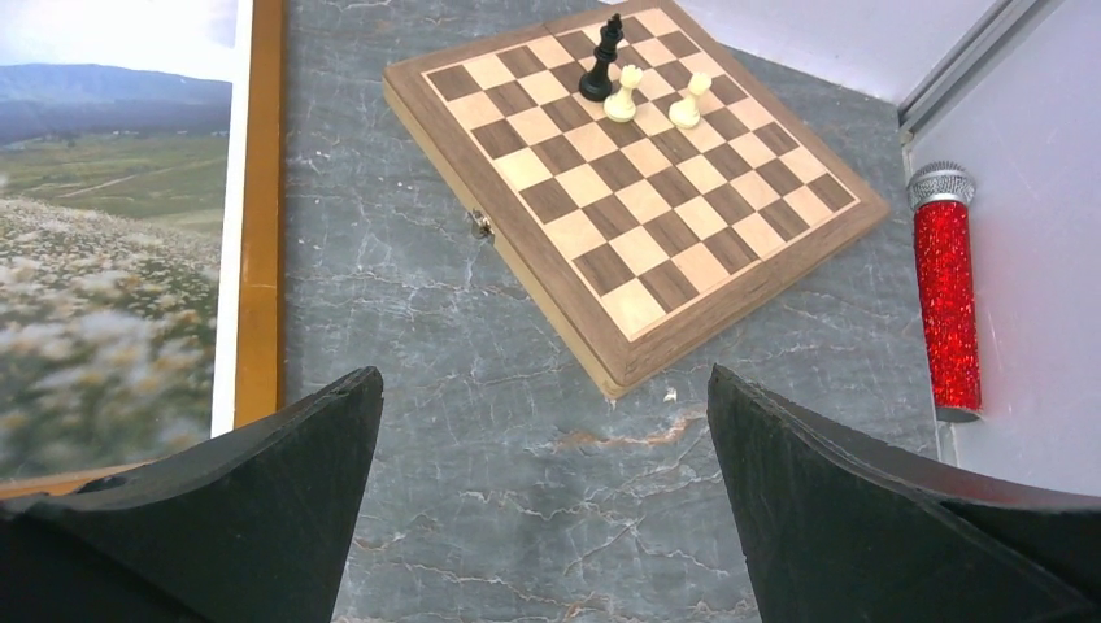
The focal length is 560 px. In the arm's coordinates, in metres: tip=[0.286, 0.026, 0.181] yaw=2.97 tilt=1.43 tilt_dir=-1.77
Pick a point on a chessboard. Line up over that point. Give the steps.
Chessboard: at (658, 223)
Where the gripper would land: (483, 511)
Gap right in the picture ≈ 0.104 m
Gap up in the picture ≈ 0.185 m
Picture right, in the arm's axes = (cos(yaw), sin(yaw)) = (cos(2.97), sin(2.97)) = (-0.985, 0.171)
Picture up, in the arm's axes = (-sin(yaw), cos(yaw)) = (-0.171, -0.985)
Move = gap right · picture right + gap up · picture up = 0.104 · (-0.985, 0.171) + 0.185 · (-0.171, -0.985) = (-0.134, -0.164) m
Goal = tip + move = (0.286, 0.026) + (-0.134, -0.164) = (0.152, -0.138) m
Distance to move = √((-0.134)² + (-0.164)²) = 0.212 m
Lined up already (within 0.02 m)? 0.212 ≥ 0.02, so no
